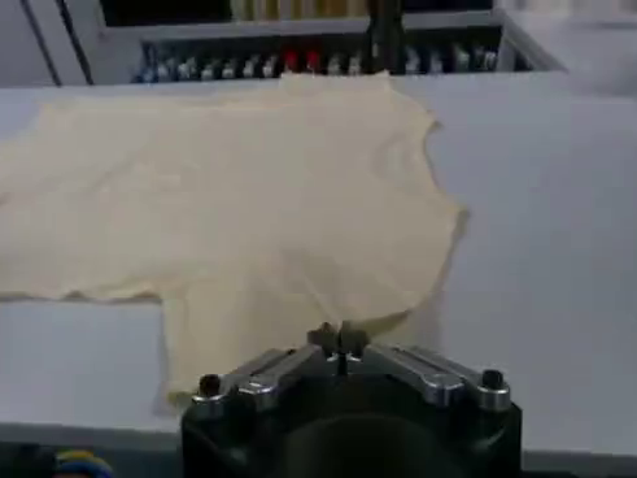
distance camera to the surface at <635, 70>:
25.6 in
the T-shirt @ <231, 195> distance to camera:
17.3 in
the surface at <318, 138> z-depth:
20.8 in
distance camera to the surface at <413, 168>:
18.1 in
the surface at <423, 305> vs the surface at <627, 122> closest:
the surface at <423, 305>
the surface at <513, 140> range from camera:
19.5 in
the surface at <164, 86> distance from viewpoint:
28.5 in
